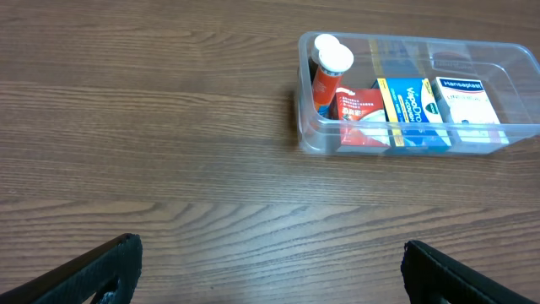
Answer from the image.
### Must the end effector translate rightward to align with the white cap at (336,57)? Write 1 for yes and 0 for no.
1

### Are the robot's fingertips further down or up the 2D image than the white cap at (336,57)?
Down.

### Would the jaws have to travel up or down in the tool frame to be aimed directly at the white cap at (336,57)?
Up.

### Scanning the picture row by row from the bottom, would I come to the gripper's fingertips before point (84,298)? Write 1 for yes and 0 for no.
0.

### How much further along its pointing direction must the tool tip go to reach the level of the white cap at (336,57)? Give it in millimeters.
Roughly 209 millimeters.

